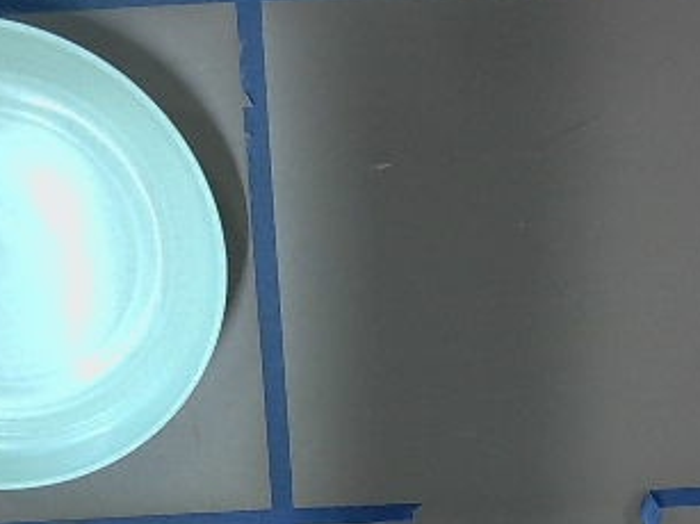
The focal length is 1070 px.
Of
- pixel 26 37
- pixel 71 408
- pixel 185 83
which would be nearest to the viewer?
pixel 26 37

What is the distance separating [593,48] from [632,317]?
0.381ft

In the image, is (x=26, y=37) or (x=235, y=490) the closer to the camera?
(x=26, y=37)

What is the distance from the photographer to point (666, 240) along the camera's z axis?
449mm

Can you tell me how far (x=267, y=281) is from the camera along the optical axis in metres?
0.450

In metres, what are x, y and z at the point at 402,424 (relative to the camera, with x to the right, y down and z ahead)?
(0.023, 0.073, 0.472)

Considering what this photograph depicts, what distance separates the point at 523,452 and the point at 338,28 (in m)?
0.204

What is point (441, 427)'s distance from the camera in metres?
0.473

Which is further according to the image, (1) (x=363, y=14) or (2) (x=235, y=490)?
(2) (x=235, y=490)

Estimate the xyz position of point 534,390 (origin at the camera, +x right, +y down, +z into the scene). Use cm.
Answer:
(8.1, 5.7, 46.9)

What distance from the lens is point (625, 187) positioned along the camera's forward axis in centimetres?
44.2

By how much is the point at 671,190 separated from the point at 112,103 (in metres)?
0.228

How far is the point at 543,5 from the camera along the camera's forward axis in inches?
16.48

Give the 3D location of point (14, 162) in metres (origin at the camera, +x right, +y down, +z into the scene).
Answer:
(-0.135, -0.040, 0.428)

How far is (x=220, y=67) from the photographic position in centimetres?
42.3

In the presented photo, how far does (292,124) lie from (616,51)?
0.430 feet

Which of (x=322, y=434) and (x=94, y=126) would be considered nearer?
(x=94, y=126)

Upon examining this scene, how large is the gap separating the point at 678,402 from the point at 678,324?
3.7 centimetres

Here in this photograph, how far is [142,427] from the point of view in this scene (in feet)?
1.460

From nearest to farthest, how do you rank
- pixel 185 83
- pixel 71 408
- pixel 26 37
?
pixel 26 37 → pixel 185 83 → pixel 71 408

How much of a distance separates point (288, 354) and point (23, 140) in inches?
5.55

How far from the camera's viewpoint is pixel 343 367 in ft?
1.520

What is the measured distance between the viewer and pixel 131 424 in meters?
0.448
